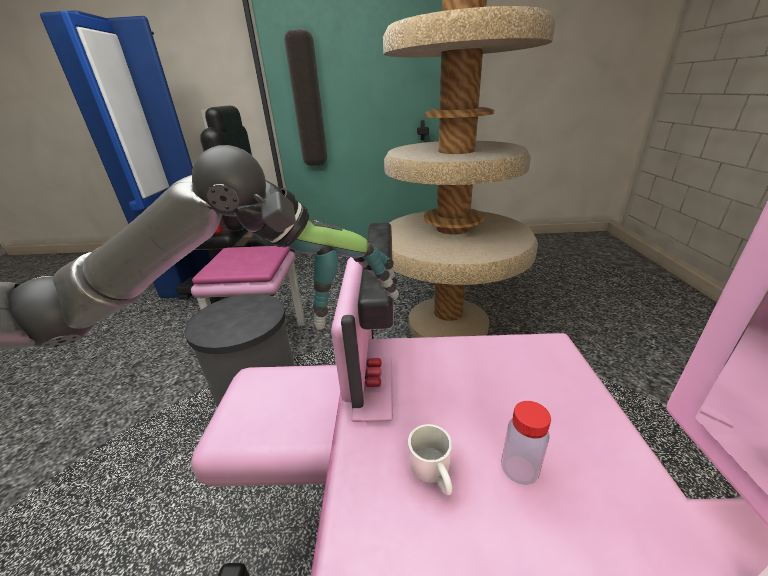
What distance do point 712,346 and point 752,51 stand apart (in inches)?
116.86

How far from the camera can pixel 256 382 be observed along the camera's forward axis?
104.0 cm

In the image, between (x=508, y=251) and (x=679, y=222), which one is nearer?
(x=508, y=251)

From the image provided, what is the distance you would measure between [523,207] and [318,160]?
2.000 meters

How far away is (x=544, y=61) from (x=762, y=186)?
5.665ft

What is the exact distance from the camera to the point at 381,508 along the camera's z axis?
0.536 m

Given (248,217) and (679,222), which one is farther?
(679,222)

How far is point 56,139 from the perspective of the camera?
3.161 metres

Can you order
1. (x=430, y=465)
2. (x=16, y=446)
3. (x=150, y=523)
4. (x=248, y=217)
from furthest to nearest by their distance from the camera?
(x=16, y=446), (x=150, y=523), (x=430, y=465), (x=248, y=217)

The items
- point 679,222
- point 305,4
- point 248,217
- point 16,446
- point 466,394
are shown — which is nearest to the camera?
point 248,217

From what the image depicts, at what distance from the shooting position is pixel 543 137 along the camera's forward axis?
10.204ft

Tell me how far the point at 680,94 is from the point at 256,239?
11.561ft

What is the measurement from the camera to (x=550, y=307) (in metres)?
2.341

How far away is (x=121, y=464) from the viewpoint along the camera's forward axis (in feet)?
4.832

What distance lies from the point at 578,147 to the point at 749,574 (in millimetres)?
3408

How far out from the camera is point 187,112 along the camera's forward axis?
3042mm

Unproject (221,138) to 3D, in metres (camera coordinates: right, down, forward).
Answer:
(-0.939, -0.864, 2.022)

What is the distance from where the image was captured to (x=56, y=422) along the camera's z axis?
5.532 ft

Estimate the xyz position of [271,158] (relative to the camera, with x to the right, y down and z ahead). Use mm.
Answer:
(-1036, -1193, 3222)

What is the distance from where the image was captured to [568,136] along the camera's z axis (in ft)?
10.184

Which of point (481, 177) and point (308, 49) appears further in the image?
point (308, 49)

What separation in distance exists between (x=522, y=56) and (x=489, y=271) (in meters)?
2.301

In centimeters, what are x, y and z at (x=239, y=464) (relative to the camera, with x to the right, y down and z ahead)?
(-34.3, 41.9, 83.1)
